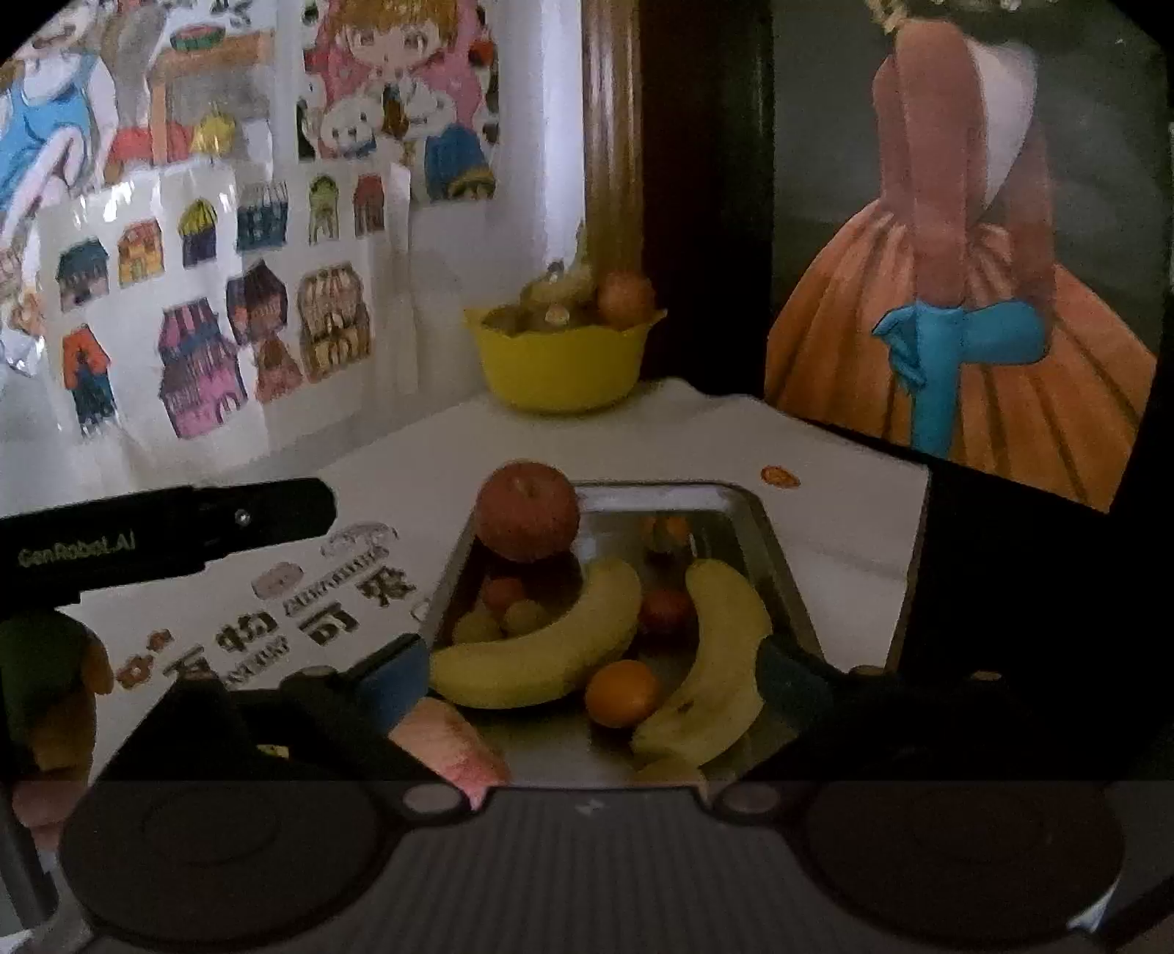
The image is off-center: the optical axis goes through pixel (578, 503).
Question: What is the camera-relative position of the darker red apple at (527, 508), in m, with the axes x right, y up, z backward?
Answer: (-0.037, 0.001, -0.323)

